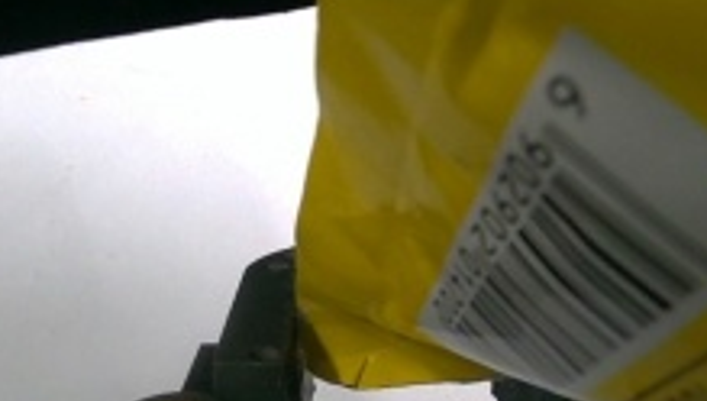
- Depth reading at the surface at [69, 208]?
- Roughly 26.6 cm.
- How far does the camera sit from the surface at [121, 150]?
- Roughly 29.1 cm.
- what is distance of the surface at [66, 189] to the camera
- Roughly 27.3 cm.
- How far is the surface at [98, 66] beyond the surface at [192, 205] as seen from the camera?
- Roughly 6.2 cm.
